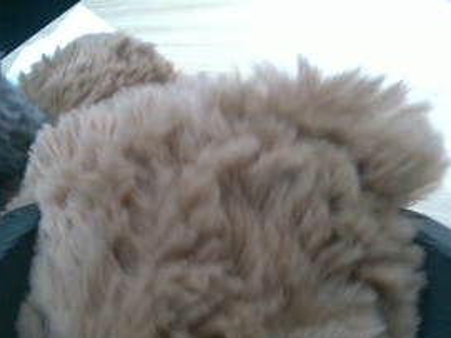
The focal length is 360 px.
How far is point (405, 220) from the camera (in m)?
0.08
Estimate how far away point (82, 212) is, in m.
0.08
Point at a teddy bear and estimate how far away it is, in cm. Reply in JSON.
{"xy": [217, 232], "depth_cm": 7.5}
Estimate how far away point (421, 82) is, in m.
0.22
